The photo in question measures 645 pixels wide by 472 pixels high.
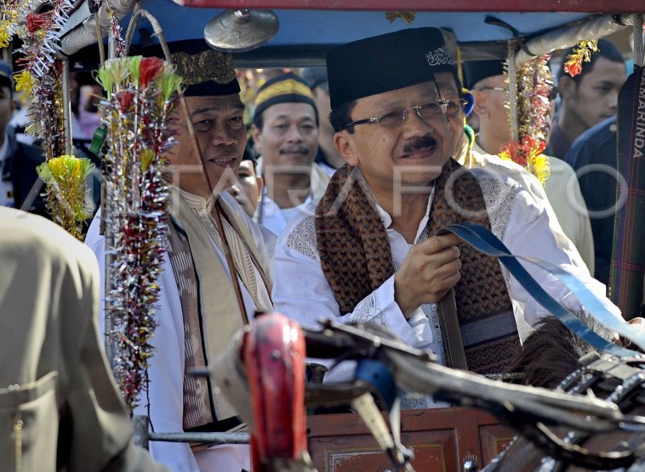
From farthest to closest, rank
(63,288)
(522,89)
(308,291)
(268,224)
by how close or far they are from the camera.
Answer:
(268,224), (522,89), (308,291), (63,288)

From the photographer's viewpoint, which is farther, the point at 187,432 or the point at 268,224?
the point at 268,224

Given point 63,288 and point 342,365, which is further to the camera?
point 342,365

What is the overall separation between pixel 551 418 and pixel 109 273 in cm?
194

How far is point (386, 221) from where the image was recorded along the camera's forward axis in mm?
3921

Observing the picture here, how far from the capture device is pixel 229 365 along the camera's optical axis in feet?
6.28

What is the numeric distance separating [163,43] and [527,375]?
1.45 metres

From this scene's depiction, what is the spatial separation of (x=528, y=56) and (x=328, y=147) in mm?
3775

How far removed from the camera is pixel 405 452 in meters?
2.03

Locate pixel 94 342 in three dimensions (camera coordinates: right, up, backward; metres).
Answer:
(-0.45, -0.21, -2.25)

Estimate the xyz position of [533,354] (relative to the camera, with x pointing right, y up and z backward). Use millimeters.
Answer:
(564, -315, -3081)

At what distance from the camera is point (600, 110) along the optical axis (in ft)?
22.3

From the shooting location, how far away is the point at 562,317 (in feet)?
8.12

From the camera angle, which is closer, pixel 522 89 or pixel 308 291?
pixel 308 291

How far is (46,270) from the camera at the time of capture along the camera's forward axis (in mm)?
2158

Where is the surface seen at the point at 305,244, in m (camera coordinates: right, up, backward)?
(-0.06, -0.03, -3.88)

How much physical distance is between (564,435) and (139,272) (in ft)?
5.15

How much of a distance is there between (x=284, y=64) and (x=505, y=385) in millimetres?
3069

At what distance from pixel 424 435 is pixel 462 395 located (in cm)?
125

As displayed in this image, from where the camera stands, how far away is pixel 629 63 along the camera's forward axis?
336 inches

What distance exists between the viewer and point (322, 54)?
4829mm

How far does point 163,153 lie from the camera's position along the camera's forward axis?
3.62m

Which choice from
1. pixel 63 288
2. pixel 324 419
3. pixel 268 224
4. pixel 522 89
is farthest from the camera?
pixel 268 224
